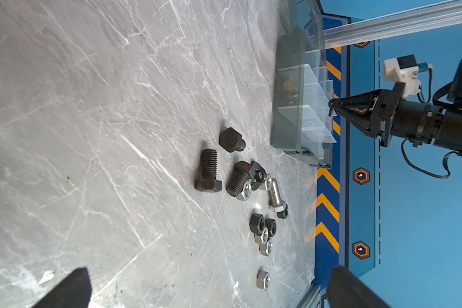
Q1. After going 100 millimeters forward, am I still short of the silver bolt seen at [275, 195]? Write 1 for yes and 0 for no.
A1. 1

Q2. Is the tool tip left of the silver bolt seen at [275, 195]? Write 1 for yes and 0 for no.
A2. 1

